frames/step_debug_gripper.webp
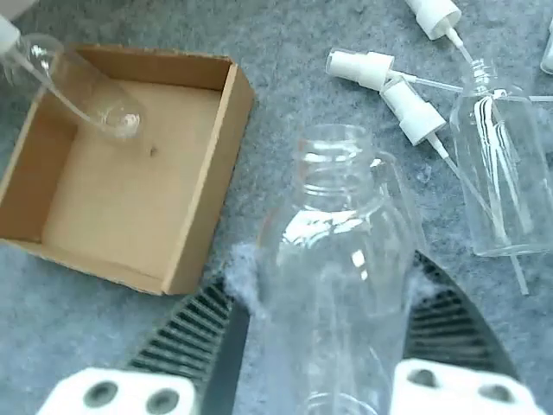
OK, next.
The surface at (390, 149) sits 25.8 cm from the camera.
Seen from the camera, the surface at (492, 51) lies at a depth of 25.5 cm.
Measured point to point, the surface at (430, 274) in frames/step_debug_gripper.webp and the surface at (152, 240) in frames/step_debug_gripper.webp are 22.0 cm apart.
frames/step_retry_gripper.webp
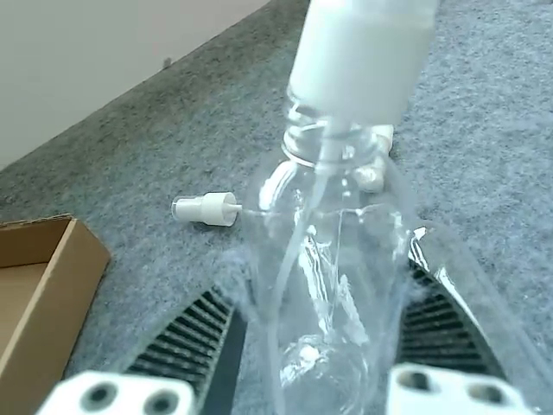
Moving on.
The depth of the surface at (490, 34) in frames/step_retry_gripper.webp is 32.0 cm.
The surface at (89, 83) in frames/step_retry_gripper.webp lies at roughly 41.2 cm from the camera.
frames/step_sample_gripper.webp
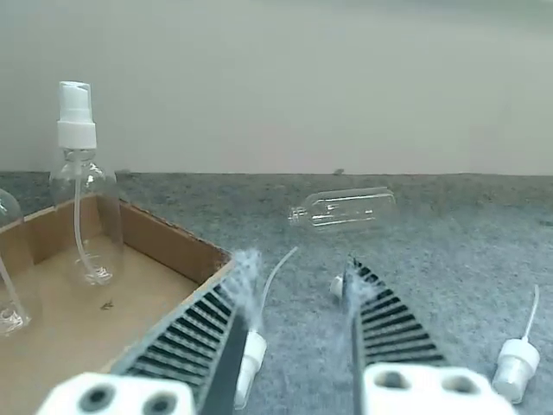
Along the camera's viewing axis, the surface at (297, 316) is 29.2 cm out.
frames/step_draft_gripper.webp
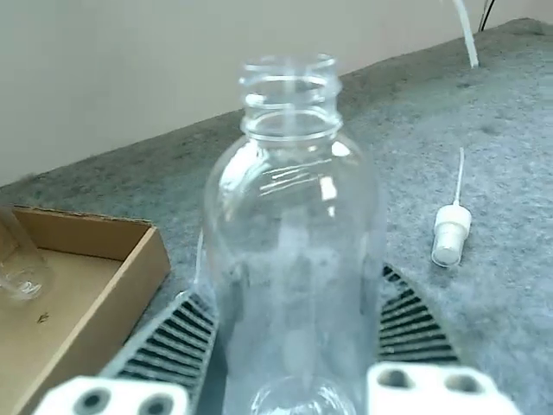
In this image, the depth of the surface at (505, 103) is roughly 42.8 cm.
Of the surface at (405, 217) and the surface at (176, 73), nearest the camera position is the surface at (405, 217).
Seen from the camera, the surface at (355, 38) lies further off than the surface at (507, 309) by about 29.6 cm.
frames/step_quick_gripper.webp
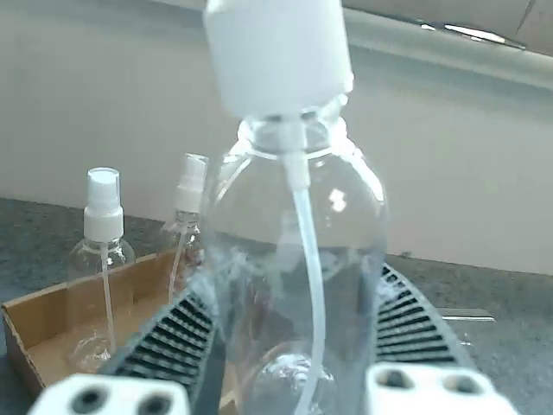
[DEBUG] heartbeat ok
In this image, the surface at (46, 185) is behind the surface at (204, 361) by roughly 37.8 cm.
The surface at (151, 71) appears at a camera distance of 41.7 cm.
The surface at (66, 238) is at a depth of 44.2 cm.
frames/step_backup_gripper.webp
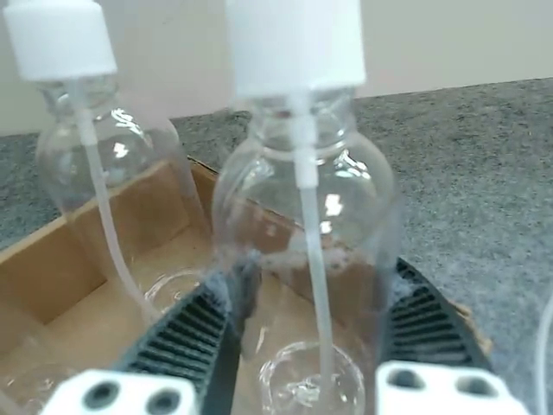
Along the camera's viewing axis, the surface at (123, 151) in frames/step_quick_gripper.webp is 45.2 cm out.
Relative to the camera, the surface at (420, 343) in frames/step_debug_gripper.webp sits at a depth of 9.0 cm.
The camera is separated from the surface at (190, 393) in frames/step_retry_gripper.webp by 7.7 cm.
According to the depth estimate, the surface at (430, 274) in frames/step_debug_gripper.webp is 10.9 cm from the camera.
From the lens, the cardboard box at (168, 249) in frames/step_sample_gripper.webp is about 31.4 cm away.
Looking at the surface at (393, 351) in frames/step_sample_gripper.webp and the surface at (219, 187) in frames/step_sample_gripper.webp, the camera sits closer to the surface at (393, 351) in frames/step_sample_gripper.webp.
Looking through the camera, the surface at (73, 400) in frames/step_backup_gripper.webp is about 7.1 cm away.
